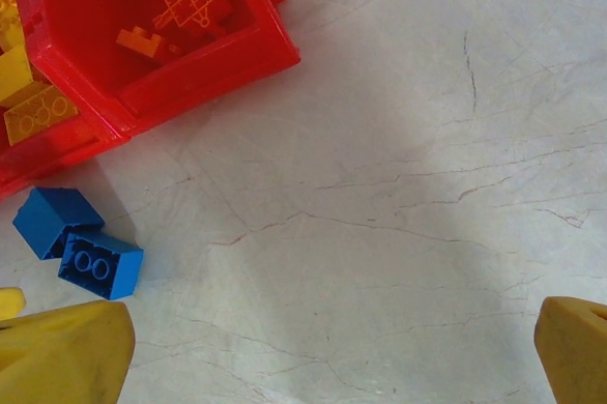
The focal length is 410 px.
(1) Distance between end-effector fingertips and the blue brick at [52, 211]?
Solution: about 25.0 centimetres
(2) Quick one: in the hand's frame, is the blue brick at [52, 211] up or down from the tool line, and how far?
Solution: 6.9 centimetres down
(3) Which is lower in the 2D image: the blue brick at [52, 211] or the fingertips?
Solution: the fingertips
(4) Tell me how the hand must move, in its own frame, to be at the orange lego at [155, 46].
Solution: 10.4 centimetres to the left / 3.2 centimetres up / 18.1 centimetres forward
